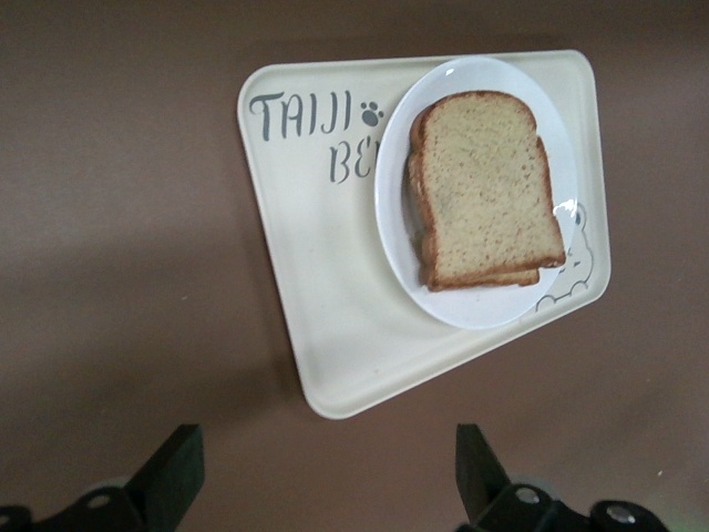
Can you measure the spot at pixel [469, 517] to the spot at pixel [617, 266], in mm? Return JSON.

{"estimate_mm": 473}

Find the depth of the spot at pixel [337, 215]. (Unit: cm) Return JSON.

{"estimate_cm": 33.4}

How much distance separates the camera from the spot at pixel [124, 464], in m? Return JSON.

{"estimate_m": 0.274}

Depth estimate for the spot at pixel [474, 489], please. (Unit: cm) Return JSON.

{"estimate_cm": 12.3}

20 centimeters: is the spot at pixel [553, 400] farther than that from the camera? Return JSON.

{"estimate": true}

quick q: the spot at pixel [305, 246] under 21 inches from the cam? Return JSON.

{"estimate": true}

